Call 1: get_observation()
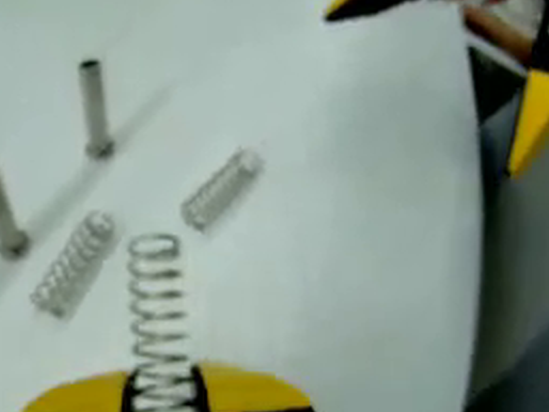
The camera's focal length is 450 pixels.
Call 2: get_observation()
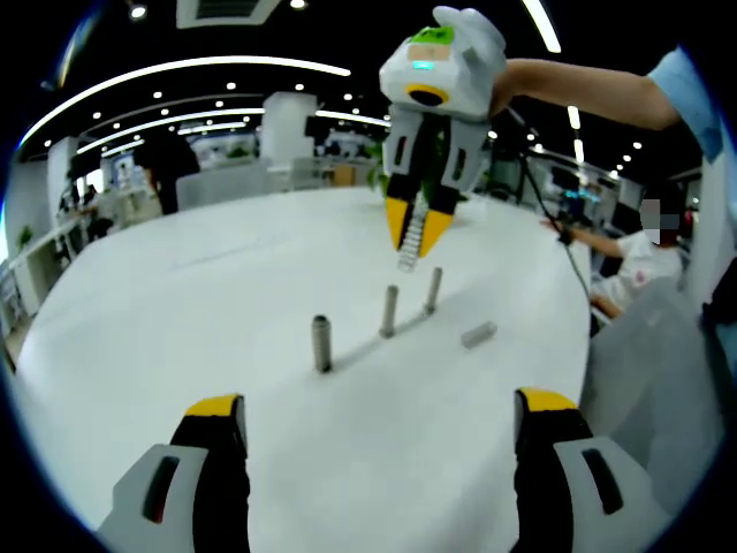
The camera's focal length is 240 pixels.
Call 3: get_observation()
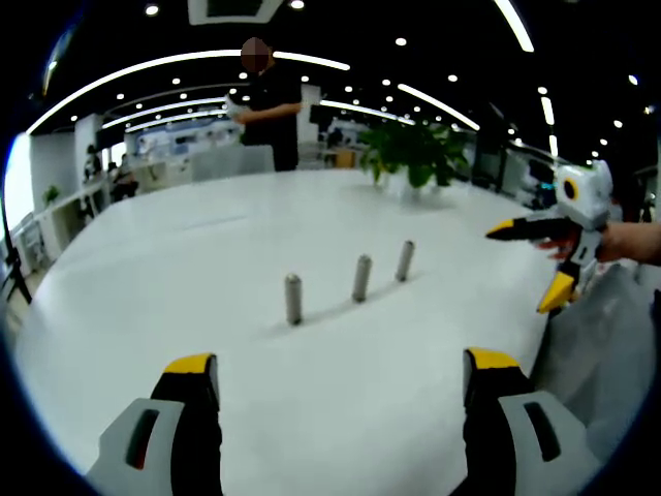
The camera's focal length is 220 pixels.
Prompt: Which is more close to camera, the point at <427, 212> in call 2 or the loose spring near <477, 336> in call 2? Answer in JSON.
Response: {"result": "point at <427, 212> in call 2"}

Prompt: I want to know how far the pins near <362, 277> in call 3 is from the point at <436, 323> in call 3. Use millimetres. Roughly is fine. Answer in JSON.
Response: {"result_mm": 104}

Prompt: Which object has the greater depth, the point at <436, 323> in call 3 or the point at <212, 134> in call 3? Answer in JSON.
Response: {"result": "point at <212, 134> in call 3"}

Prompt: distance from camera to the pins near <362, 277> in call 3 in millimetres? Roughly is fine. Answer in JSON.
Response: {"result_mm": 240}

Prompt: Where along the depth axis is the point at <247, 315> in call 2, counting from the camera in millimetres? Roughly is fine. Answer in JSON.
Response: {"result_mm": 265}

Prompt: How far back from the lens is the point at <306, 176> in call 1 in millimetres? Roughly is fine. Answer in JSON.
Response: {"result_mm": 256}

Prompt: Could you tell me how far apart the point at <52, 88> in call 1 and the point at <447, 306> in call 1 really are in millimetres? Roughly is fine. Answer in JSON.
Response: {"result_mm": 275}

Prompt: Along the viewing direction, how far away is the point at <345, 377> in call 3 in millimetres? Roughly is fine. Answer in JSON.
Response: {"result_mm": 165}

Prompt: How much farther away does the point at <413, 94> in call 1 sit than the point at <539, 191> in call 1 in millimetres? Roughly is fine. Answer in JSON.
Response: {"result_mm": 84}

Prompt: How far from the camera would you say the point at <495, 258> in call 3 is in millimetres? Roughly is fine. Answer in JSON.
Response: {"result_mm": 381}

